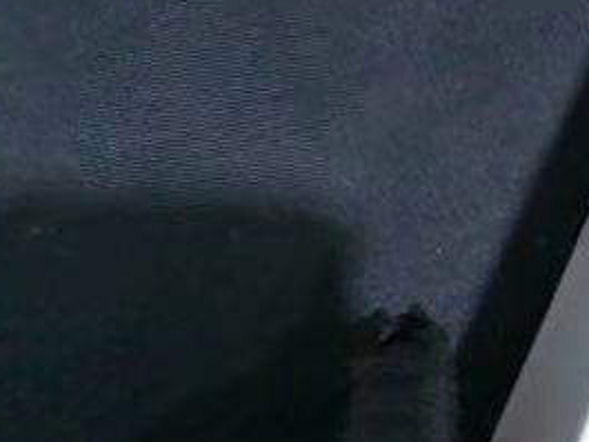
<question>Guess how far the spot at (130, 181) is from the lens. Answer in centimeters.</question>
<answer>11.5</answer>
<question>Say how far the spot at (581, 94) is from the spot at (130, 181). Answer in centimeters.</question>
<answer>5.8</answer>
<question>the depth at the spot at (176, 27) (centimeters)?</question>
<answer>11.7</answer>
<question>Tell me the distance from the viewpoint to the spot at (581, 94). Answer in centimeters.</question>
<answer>11.3</answer>
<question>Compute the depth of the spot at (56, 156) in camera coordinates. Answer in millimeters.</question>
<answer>115</answer>
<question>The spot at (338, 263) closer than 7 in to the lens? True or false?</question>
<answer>True</answer>
